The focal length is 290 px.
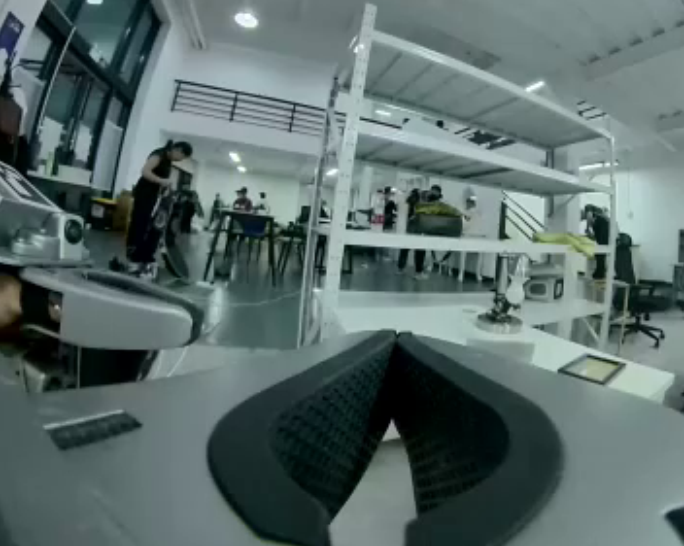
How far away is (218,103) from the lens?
5823 millimetres

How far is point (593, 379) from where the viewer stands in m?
0.498

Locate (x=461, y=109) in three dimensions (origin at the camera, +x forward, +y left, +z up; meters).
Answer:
(1.520, -0.733, 0.994)

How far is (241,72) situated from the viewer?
226.59 inches

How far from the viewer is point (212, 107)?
5.827 meters

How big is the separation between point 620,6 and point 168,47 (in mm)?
7580

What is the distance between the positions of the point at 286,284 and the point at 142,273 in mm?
1416

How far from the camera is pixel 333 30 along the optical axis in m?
4.471

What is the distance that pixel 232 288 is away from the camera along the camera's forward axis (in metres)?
2.912

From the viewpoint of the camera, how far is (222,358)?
1.710 meters

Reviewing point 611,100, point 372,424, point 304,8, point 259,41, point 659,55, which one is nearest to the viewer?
point 372,424

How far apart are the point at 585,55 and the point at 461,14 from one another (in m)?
1.397

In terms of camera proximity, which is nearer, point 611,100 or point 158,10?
point 611,100

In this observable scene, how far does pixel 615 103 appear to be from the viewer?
80.53 inches

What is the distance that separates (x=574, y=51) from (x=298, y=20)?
5.020m

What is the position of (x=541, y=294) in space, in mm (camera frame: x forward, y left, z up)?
(1685, -1265, -207)

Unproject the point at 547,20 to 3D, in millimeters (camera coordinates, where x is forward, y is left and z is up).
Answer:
(1381, -1609, 1936)

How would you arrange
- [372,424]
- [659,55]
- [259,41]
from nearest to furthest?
1. [372,424]
2. [659,55]
3. [259,41]

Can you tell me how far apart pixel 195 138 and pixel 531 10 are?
6.723 metres

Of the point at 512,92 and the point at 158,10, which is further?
the point at 158,10

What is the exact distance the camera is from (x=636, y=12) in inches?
35.75

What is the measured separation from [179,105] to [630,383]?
25.882 ft
